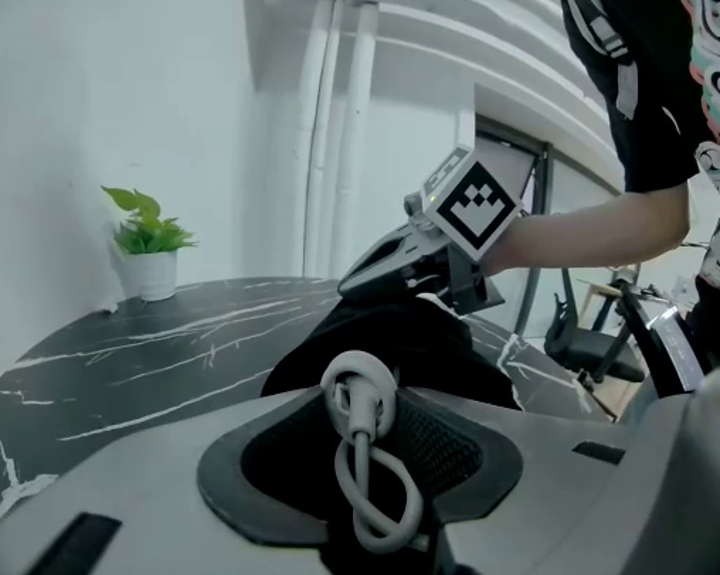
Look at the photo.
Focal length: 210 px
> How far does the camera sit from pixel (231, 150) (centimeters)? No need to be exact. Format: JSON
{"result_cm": 68}
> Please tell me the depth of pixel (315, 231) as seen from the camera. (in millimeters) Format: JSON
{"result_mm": 775}
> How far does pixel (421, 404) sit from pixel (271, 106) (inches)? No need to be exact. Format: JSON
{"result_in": 46}
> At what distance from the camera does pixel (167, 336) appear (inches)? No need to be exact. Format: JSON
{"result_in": 9}
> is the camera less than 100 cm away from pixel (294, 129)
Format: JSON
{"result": true}
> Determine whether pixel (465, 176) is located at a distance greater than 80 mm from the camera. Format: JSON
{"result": true}
